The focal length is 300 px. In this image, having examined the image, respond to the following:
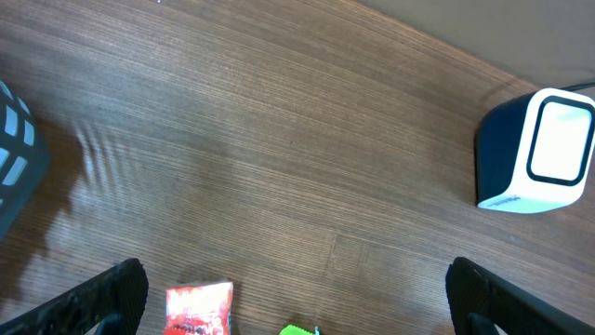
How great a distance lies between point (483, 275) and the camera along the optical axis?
79mm

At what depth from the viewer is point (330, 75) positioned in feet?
1.141

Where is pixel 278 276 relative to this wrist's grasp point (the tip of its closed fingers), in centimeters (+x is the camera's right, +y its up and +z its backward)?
(-1.8, -6.9, -19.0)

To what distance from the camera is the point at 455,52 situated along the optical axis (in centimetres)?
39.7

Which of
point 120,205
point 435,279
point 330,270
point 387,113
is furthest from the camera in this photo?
point 387,113

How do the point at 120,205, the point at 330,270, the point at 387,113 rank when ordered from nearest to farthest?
1. the point at 120,205
2. the point at 330,270
3. the point at 387,113

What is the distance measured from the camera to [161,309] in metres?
0.257

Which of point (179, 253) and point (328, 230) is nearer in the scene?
point (179, 253)

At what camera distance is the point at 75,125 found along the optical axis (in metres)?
0.276

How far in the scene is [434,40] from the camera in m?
0.394

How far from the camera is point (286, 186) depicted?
306 millimetres

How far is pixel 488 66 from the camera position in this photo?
0.404 metres

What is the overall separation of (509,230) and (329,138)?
0.795ft

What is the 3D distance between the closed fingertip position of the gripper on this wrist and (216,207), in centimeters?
20.6

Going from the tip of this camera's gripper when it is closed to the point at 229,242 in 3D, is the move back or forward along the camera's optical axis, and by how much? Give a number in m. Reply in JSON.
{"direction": "forward", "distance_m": 0.187}

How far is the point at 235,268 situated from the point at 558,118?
0.346m

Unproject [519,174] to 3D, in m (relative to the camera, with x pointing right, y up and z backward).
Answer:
(0.218, -0.006, -0.295)

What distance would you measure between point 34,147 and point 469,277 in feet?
0.961

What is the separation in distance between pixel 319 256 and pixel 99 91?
26.6 cm

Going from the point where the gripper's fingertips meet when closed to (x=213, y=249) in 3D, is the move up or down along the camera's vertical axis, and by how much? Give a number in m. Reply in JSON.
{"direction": "down", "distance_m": 0.041}

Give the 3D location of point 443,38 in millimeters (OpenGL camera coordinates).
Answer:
(192, 171, -394)

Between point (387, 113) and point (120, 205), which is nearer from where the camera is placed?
point (120, 205)

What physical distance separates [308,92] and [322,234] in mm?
155

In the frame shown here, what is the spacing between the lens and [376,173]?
332mm

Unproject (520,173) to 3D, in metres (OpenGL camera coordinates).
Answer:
(0.219, -0.005, -0.295)

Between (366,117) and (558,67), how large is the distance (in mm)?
265

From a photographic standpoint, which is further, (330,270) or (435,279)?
(435,279)
